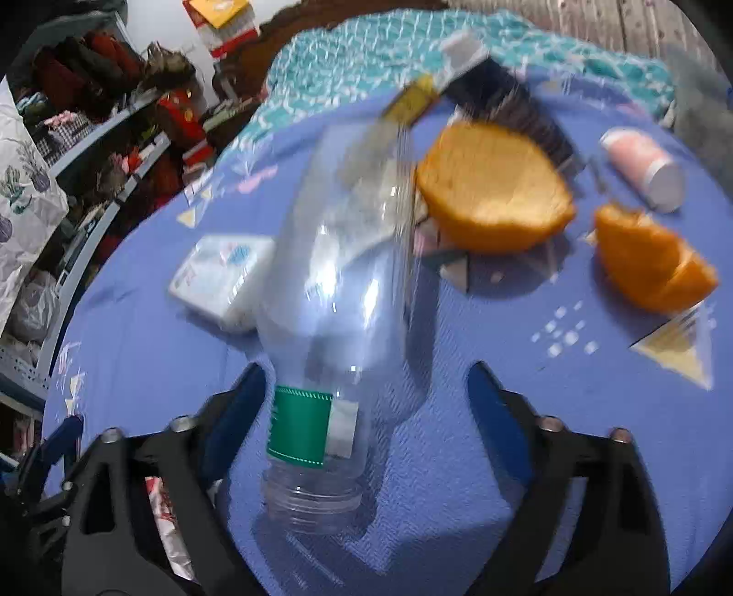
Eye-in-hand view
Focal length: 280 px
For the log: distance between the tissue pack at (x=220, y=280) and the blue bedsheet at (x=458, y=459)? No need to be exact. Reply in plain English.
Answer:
From the tissue pack at (x=220, y=280) to the blue bedsheet at (x=458, y=459) it is 0.17m.
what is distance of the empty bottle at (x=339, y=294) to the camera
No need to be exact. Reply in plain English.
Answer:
By my estimate, the empty bottle at (x=339, y=294) is 0.10m from the camera.
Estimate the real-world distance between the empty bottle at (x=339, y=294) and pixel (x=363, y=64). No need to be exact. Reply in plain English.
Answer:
distance from the empty bottle at (x=339, y=294) to pixel (x=363, y=64) is roughly 1.12m
